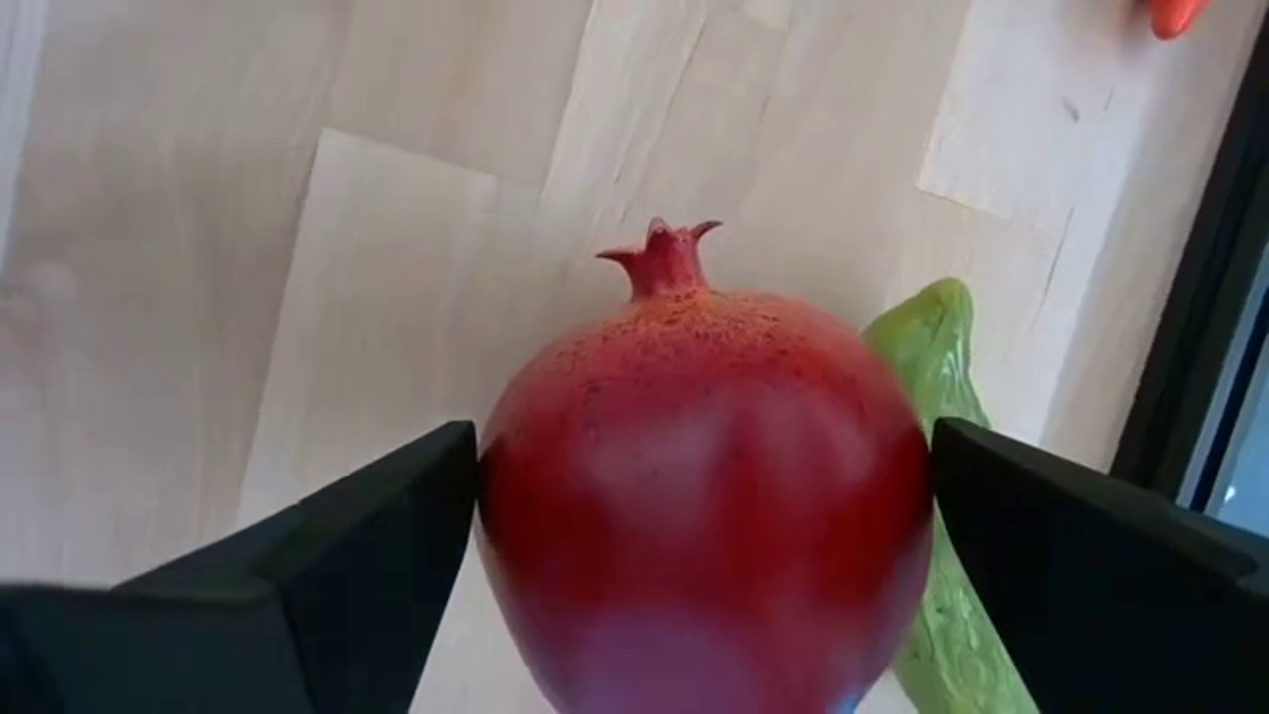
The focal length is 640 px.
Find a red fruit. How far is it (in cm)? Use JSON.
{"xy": [706, 502], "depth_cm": 8.5}
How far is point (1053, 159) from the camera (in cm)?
18.1
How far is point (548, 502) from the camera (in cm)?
9.0
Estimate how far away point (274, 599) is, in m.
0.060
